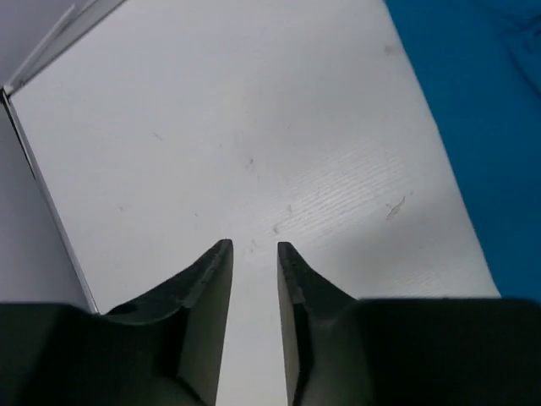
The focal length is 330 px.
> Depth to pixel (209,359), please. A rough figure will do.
9 cm
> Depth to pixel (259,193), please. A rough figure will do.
38 cm
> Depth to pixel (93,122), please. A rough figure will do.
45 cm
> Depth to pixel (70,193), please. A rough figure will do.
47 cm
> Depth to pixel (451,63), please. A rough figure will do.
32 cm
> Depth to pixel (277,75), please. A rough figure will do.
38 cm
